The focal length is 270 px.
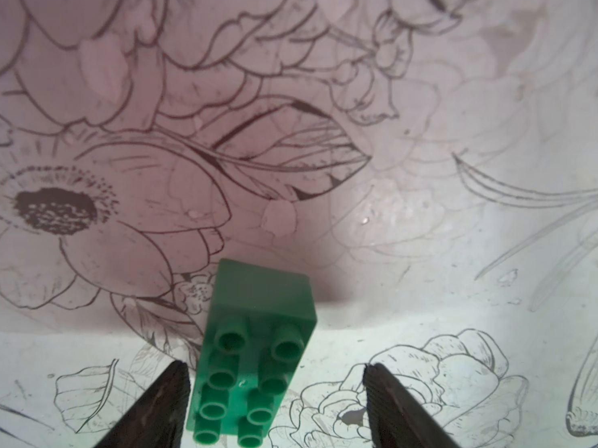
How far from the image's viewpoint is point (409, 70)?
7.1cm

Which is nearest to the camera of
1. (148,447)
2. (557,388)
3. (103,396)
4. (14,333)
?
(148,447)

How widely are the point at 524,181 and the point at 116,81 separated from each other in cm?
11.9

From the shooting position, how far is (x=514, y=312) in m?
0.116

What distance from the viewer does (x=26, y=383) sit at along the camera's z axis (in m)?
0.108

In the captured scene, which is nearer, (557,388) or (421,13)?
(421,13)

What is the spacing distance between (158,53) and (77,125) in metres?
0.028

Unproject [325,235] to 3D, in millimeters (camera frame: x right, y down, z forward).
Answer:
(8, 4, 90)

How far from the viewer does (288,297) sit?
85 mm

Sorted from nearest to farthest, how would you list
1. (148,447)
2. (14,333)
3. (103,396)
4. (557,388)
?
(148,447) → (14,333) → (103,396) → (557,388)

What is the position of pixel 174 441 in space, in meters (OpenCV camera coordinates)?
(-0.039, 0.063, 0.081)

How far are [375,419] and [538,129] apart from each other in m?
0.095

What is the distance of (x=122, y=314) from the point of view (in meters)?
0.096

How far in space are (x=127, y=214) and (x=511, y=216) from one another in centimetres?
12.3

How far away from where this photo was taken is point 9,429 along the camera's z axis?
4.77 inches

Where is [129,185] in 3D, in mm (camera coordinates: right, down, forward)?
(-49, -10, 75)

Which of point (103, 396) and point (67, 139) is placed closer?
point (67, 139)

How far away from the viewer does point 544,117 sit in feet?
0.264

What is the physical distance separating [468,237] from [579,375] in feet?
0.364

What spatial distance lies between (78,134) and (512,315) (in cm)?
16.3

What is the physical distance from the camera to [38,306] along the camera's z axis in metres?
0.091

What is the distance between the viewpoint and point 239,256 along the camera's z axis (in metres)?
0.090
